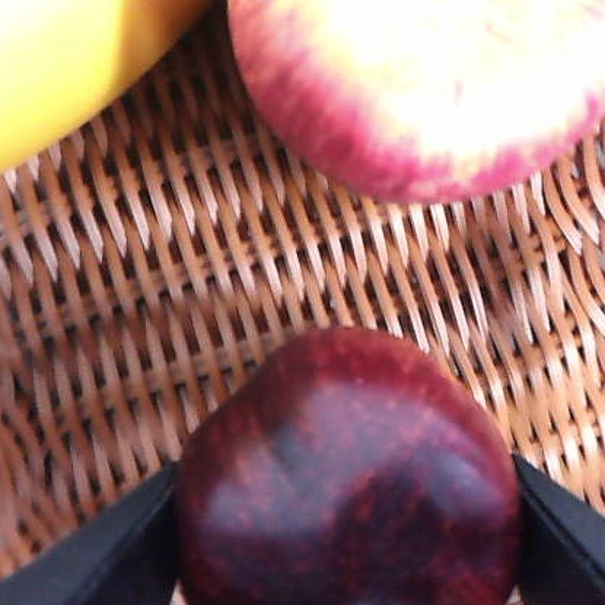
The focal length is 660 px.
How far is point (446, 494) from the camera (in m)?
0.09
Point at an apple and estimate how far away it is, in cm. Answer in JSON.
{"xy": [419, 83], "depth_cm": 9.3}
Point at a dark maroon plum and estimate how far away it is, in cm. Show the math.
Location: (347, 489)
Opposite edges: (177, 497), (518, 497)
Apparent size = 518 - 177 = 341 px
Actual size ≈ 5.1 cm
Distance = focal length × actual size / apparent size = 660 × 5.1 / 341 = 9.9 cm
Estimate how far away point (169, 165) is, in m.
0.15
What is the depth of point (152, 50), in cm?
12.5
